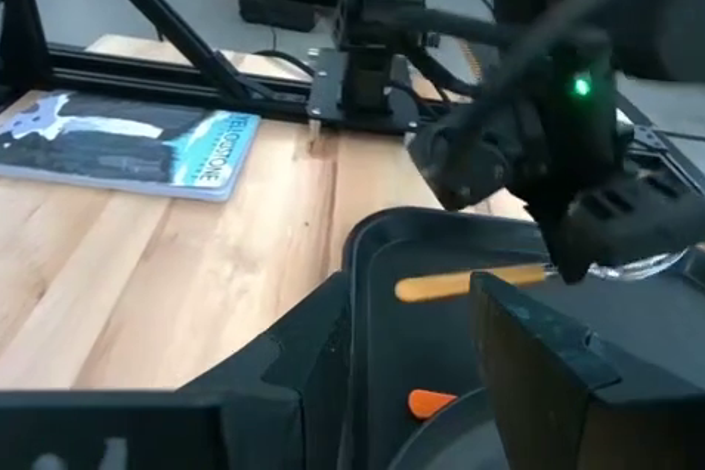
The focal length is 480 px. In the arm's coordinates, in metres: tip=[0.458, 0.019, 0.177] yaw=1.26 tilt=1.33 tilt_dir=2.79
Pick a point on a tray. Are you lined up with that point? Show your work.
Tray: pixel (695, 319)
Going straight down, the gripper lands: below the picture
Offset right in the picture ≈ 0.286 m
Offset up in the picture ≈ 0.189 m
Picture right, in the arm's axes = (cos(yaw), sin(yaw)) = (cos(1.26), sin(1.26)) = (0.306, 0.952)
Picture up, in the arm's axes = (-sin(yaw), cos(yaw)) = (-0.952, 0.306)
Move = offset right × picture right + offset up × picture up = 0.286 × (0.306, 0.952) + 0.189 × (-0.952, 0.306) = (-0.092, 0.330) m
Target = tip + move = (0.458, 0.019) + (-0.092, 0.330) = (0.366, 0.349) m
Distance to move = √((-0.092)² + 0.330²) = 0.343 m
Lined up (within 0.02 m)? 0.343 ≥ 0.02, so no
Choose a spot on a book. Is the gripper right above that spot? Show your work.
Book: pixel (84, 139)
Going straight down, the gripper lands: below the picture
Offset right in the picture ≈ -0.255 m
Offset up in the picture ≈ 0.318 m
Picture right, in the arm's axes = (cos(yaw), sin(yaw)) = (cos(1.26), sin(1.26)) = (0.306, 0.952)
Picture up, in the arm's axes = (-sin(yaw), cos(yaw)) = (-0.952, 0.306)
Move = offset right × picture right + offset up × picture up = -0.255 × (0.306, 0.952) + 0.318 × (-0.952, 0.306) = (-0.381, -0.145) m
Target = tip + move = (0.458, 0.019) + (-0.381, -0.145) = (0.077, -0.126) m
Distance to move = √((-0.381)² + (-0.145)²) = 0.408 m
Lined up (within 0.02 m)? 0.408 ≥ 0.02, so no
